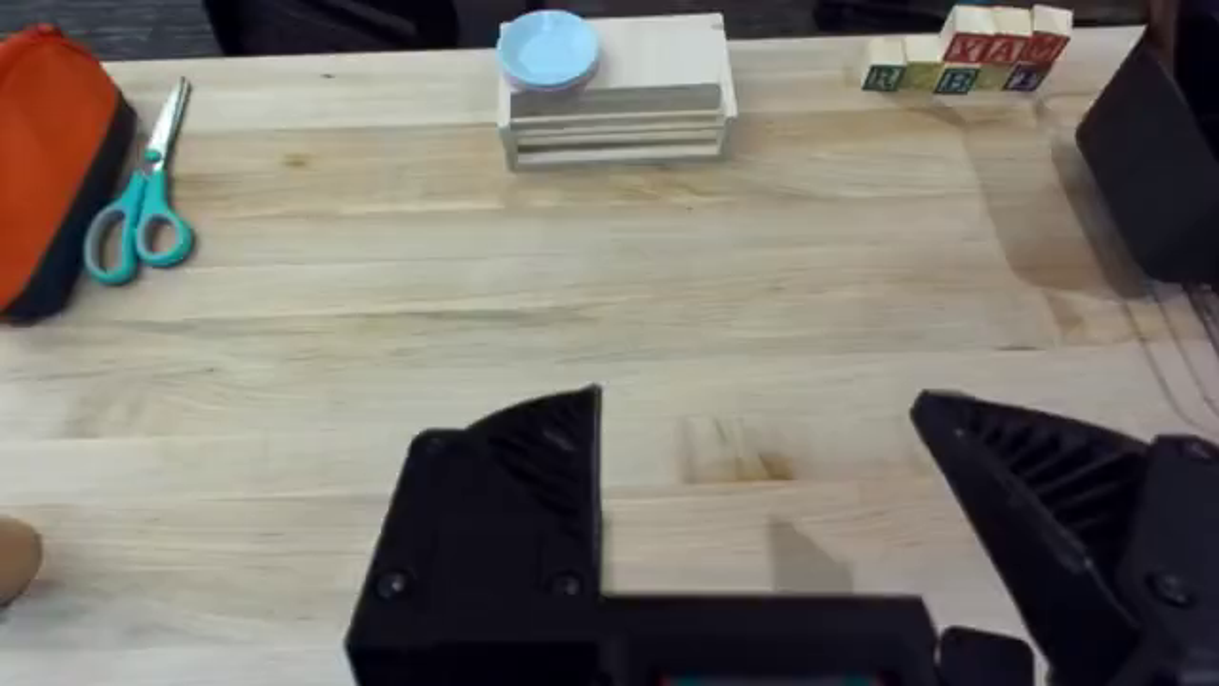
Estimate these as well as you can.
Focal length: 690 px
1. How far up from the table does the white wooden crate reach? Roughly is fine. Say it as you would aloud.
Two inches.
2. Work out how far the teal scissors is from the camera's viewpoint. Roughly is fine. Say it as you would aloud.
Twenty-two inches.
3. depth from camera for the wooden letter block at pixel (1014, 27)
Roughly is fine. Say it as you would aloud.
Twenty-two inches.
